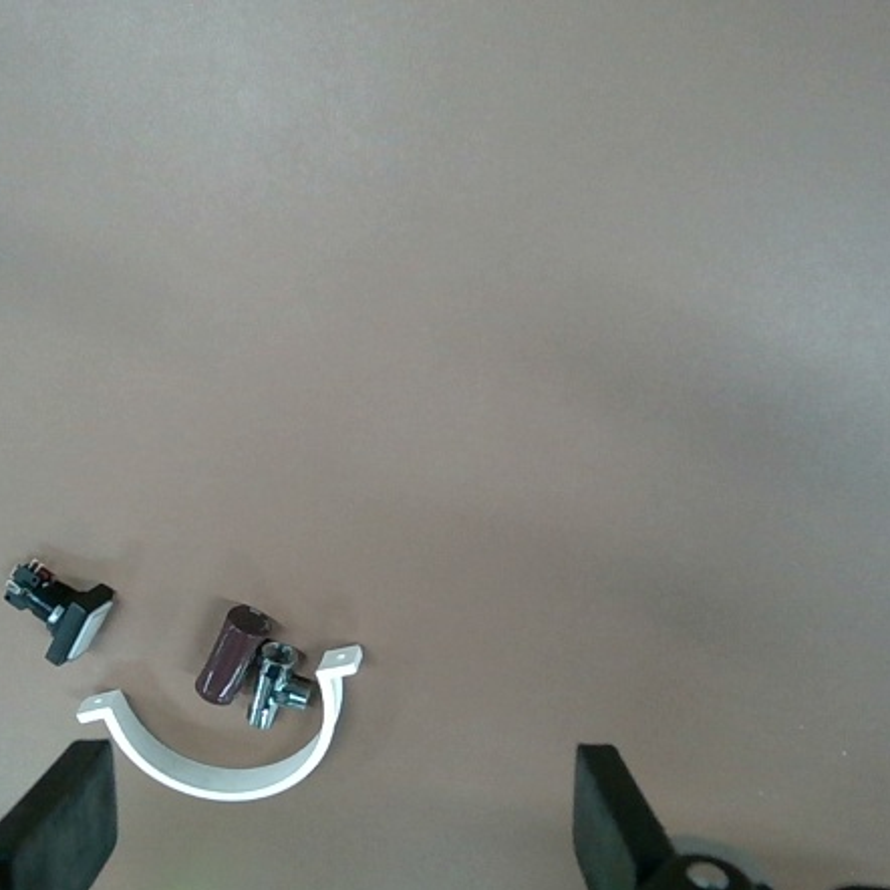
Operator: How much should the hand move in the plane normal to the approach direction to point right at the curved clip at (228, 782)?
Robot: Move the gripper 4.2 inches to the left and 6.9 inches down.
